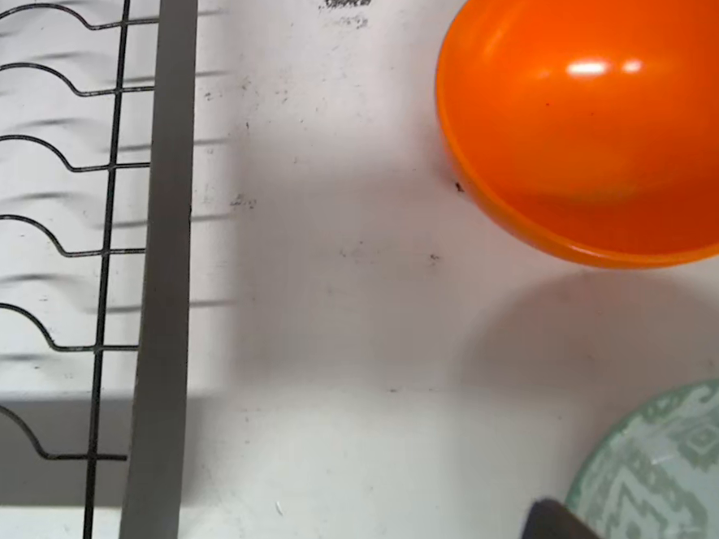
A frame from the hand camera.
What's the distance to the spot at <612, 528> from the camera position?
7.9 inches
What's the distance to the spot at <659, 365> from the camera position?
9.1 inches
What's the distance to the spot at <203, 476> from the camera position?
8.2 inches
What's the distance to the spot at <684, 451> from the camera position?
8.0 inches
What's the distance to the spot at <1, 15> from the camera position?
9.8 inches
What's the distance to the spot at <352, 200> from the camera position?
9.5 inches
